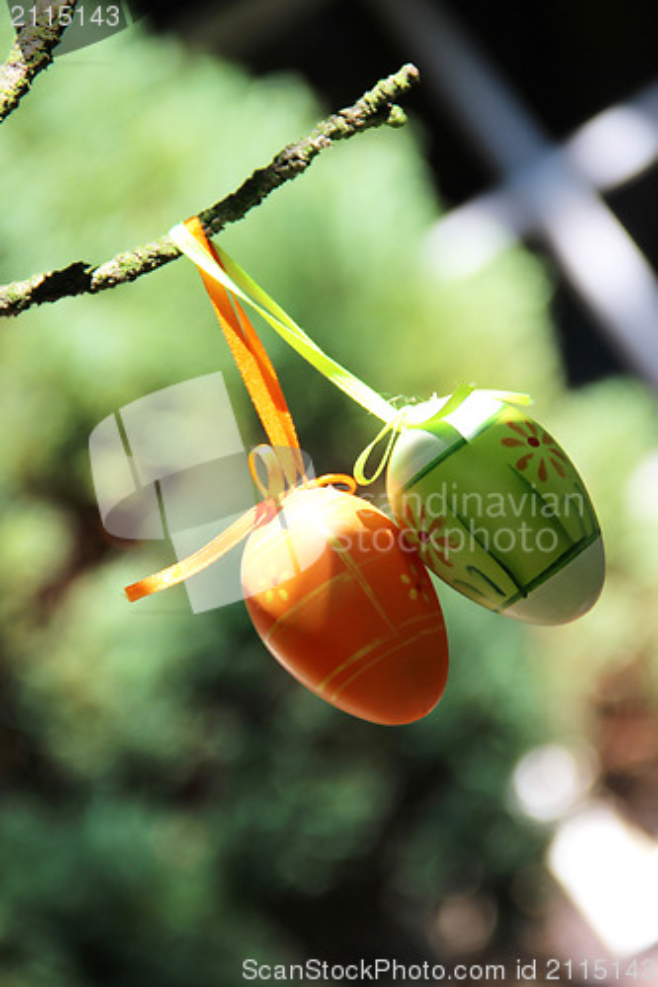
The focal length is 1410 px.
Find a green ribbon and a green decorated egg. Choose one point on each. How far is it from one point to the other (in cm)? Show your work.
Green ribbon: at (279, 322), depth ≈ 31.1 cm
Green decorated egg: at (496, 508), depth ≈ 31.8 cm
Offset in the image plane ≈ 6.4 cm
Depth offset = 31.8 - 31.1 = 0.7 cm
Distance = √(offset in the image plane² + depth offset²) = √(6.4² + 0.7²) = 6.4 cm
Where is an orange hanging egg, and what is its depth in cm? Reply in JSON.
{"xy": [346, 607], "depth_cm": 31.6}
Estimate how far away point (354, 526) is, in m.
0.32
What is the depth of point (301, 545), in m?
0.32
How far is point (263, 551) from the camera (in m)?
0.32
